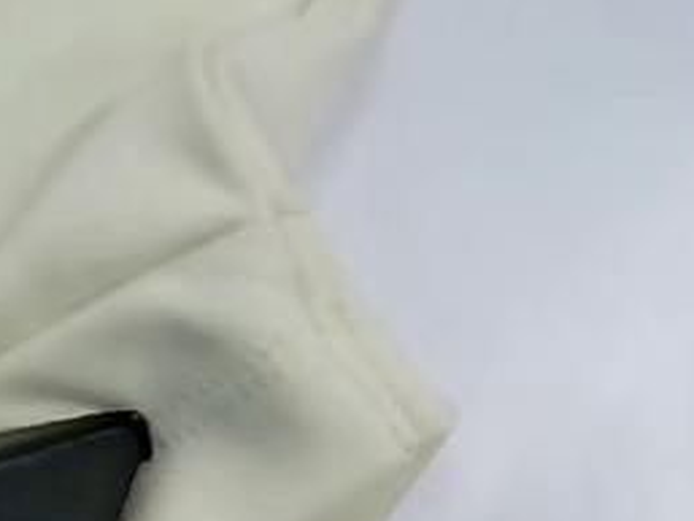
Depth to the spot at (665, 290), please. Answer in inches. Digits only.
6.3
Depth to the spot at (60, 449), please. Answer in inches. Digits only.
3.5
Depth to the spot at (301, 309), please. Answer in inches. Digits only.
4.2
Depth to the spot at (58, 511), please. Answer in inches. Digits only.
3.4
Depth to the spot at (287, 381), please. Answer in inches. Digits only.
3.9
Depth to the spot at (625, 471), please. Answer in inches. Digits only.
5.5
